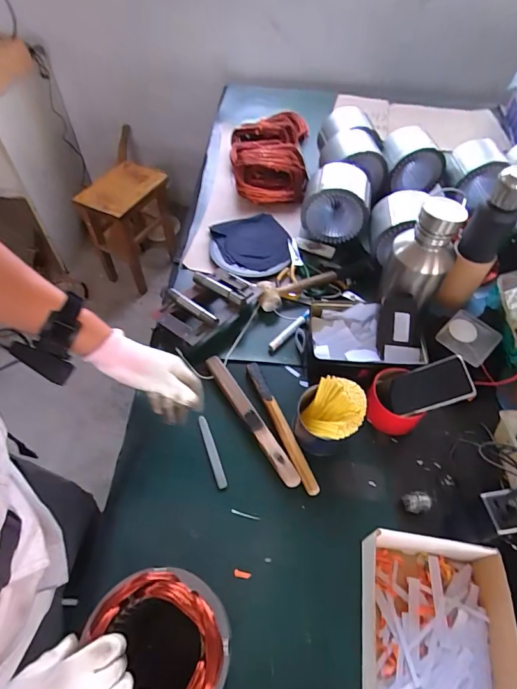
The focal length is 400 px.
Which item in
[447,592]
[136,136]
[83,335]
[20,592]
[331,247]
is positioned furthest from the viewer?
[136,136]

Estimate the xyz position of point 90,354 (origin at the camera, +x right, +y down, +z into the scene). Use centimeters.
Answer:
(-20.1, 1.2, 48.4)

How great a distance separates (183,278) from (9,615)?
70.3cm

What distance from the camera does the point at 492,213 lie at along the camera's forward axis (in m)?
0.72

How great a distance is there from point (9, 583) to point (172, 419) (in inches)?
10.92

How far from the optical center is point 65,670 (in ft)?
1.12

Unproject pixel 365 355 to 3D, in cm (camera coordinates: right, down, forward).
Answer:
(20.5, 2.1, 76.7)

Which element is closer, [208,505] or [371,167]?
[208,505]

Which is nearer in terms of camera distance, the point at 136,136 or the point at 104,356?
the point at 104,356

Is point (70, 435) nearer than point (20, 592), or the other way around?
point (20, 592)

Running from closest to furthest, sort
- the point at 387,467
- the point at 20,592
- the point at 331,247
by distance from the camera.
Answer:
the point at 20,592 → the point at 387,467 → the point at 331,247

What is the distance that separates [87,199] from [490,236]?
139.6cm

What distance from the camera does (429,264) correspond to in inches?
29.74

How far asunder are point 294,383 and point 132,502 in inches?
13.69

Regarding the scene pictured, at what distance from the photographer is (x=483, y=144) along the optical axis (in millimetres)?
1060

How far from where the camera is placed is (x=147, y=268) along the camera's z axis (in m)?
2.00

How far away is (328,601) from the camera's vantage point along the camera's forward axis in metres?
0.55

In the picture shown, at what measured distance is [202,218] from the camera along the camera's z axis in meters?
1.06

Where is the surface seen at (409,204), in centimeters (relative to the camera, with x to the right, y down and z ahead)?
(33.6, -31.1, 90.3)

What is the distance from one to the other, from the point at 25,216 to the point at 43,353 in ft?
5.43

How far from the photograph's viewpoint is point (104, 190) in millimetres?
1700

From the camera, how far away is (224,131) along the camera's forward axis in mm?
1237

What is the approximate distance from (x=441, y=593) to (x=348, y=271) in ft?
2.05
